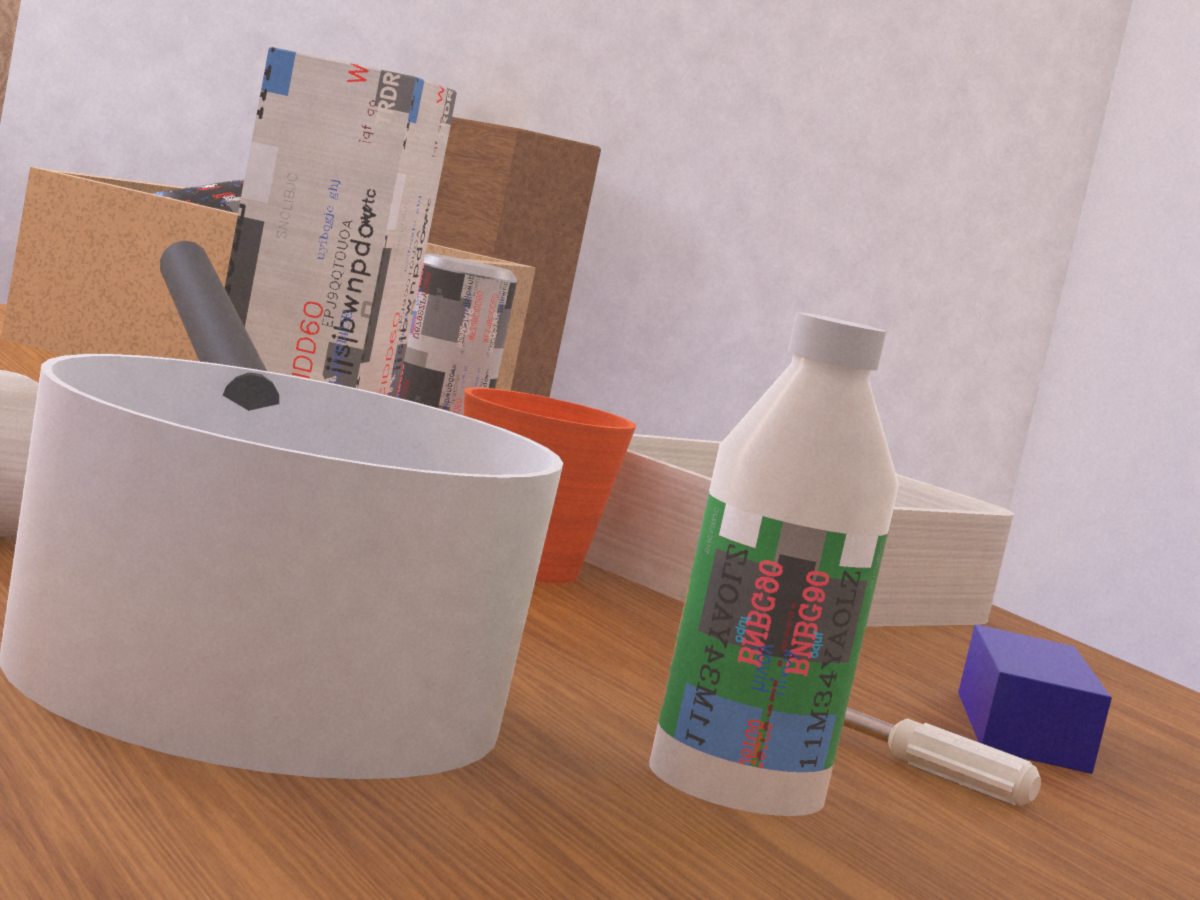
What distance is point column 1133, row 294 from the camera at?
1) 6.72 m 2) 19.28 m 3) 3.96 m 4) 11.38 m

3

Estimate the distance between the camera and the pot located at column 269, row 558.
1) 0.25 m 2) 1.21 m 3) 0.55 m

3

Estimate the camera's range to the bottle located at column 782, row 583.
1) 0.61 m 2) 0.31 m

1

